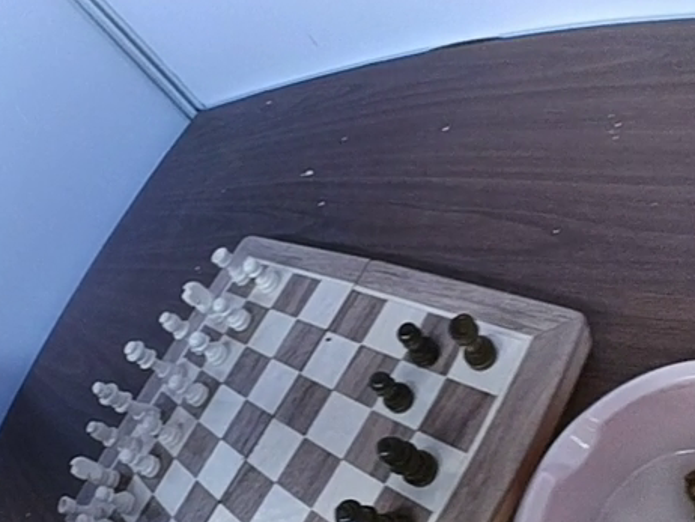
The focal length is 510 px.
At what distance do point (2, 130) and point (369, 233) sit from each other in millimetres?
570

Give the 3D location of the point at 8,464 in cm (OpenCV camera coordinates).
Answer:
(-40.6, 23.9, 48.3)

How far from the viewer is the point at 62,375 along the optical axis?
0.521 metres

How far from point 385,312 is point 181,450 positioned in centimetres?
16.5

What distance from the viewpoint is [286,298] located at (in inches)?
13.63

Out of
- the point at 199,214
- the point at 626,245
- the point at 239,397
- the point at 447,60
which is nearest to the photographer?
the point at 626,245

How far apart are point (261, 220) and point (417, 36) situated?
27.2 cm

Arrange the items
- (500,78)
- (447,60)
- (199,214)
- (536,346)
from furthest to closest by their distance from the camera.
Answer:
(199,214) > (447,60) > (500,78) > (536,346)

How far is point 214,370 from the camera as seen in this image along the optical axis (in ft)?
1.125

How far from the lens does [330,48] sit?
60.2 cm

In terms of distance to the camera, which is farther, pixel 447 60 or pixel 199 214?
pixel 199 214

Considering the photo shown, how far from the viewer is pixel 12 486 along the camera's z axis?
0.448 metres

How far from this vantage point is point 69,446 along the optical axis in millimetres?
432

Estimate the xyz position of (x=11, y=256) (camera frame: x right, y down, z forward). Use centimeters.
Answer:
(-47.3, -1.2, 61.3)

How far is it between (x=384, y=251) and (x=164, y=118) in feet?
1.966

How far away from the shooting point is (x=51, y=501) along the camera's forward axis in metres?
0.395

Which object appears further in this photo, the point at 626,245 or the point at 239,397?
the point at 239,397

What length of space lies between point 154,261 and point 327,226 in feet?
0.803

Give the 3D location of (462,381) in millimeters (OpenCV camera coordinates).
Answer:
(56, 58, 240)

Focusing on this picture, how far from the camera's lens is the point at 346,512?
18.0 centimetres

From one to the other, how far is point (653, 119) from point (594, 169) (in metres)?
0.062

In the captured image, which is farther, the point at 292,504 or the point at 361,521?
the point at 292,504

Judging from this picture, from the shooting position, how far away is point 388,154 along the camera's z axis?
0.432 meters
